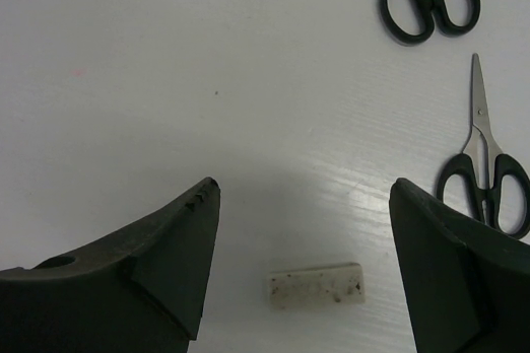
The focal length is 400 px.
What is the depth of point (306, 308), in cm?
22.7
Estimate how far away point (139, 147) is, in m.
0.243
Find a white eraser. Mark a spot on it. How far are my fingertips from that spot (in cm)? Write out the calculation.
Where the fingertips would meet: at (304, 189), depth: about 14.9 cm
White eraser: at (316, 283), depth: about 22.0 cm
Ahead = object depth - fingertip depth = 22.0 - 14.9 = 7.1 cm
Right of the fingertips: about 0.6 cm
Down from the fingertips: about 6.3 cm
Total distance = sqrt(ahead^2 + right^2 + down^2) = sqrt(7.1^2 + 0.6^2 + 6.3^2) = 9.5 cm
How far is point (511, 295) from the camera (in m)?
0.061
